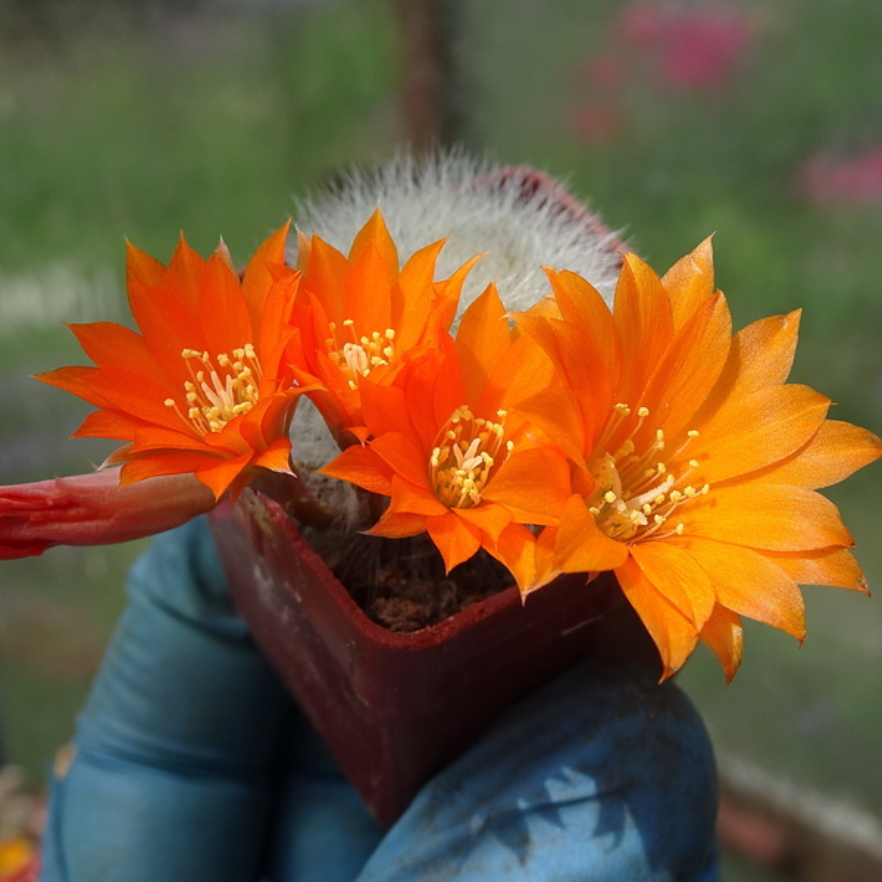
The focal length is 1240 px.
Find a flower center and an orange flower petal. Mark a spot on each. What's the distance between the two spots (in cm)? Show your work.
Flower center: at (640, 484), depth ≈ 15.3 cm
Orange flower petal: at (766, 518), depth ≈ 14.1 cm
Difference in the image plane ≈ 1.3 cm
Depth difference = 15.3 - 14.1 = 1.2 cm
Distance = √(difference in the image plane² + depth difference²) = √(1.3² + 1.2²) = 1.8 cm
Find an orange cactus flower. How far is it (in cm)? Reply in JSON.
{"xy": [463, 444], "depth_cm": 14.9}
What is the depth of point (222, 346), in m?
0.15
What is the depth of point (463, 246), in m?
0.19
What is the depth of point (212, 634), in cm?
22.4
